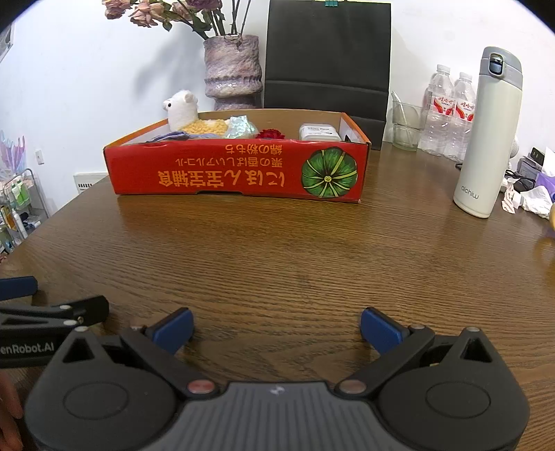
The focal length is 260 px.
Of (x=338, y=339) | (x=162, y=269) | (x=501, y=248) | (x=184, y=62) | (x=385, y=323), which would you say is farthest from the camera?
(x=184, y=62)

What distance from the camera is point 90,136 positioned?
0.762 meters

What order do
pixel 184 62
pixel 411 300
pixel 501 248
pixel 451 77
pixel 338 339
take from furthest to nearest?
1. pixel 184 62
2. pixel 451 77
3. pixel 501 248
4. pixel 411 300
5. pixel 338 339

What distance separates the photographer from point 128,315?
15.6 cm

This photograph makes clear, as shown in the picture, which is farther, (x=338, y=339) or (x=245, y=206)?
(x=245, y=206)

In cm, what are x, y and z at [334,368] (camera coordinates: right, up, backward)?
(3.1, -6.6, -13.1)

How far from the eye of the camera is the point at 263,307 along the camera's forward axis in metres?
0.166

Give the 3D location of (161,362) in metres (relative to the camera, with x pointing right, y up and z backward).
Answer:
(-0.034, -0.032, -0.064)

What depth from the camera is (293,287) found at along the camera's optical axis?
18.1cm

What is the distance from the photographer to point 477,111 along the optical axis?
21.4 cm

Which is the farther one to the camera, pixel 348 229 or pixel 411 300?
pixel 348 229

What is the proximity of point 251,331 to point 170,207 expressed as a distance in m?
0.189

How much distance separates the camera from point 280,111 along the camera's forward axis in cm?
43.3

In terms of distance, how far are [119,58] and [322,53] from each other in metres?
0.680

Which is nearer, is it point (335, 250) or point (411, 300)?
point (411, 300)

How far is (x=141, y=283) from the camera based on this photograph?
0.181 metres

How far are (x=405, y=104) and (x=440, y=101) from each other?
0.297ft

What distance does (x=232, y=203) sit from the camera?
27.8cm

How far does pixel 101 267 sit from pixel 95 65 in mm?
929

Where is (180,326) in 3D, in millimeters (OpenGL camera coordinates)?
(-47, -36, -113)

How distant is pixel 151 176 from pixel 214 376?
0.839ft

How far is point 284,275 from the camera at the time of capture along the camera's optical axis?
0.623ft

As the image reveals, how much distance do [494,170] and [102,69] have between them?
3.610ft
